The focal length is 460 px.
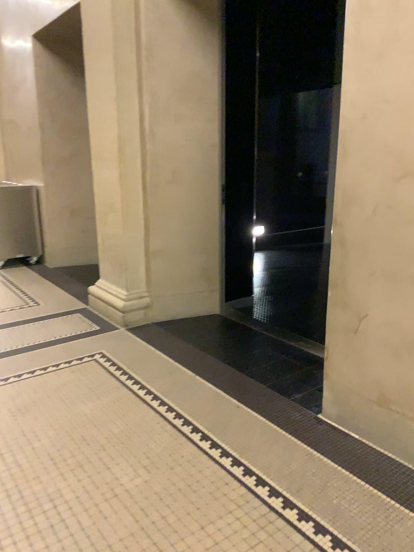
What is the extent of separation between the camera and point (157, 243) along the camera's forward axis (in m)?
3.71

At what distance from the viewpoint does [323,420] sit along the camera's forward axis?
7.73 feet

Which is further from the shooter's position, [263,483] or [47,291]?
[47,291]

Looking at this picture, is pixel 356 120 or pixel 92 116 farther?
pixel 92 116

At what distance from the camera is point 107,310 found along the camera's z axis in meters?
3.97

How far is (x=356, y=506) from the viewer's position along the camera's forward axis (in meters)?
1.78

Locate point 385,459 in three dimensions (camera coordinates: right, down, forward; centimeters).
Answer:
(81, 85, 206)

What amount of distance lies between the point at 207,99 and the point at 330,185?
1817mm

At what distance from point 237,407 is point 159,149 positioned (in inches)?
81.1

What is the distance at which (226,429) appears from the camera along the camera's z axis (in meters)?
2.31

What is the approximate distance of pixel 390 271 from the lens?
1.96m

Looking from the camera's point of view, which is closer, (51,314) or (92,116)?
(92,116)

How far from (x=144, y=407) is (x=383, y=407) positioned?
1.23m

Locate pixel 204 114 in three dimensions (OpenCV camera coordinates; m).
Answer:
(-0.01, -1.24, 3.63)

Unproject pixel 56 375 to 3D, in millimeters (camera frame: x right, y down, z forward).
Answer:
(-950, 667, 2896)

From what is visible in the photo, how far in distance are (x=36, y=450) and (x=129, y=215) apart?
1980mm

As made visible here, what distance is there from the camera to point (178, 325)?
375cm

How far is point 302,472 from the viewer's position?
1985mm

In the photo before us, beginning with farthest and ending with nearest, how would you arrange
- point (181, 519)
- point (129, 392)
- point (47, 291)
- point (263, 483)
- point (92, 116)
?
point (47, 291) > point (92, 116) > point (129, 392) > point (263, 483) > point (181, 519)

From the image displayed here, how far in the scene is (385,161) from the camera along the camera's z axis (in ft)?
6.24

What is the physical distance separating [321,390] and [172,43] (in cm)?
266

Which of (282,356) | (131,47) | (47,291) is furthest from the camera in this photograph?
(47,291)

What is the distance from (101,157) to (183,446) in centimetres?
244
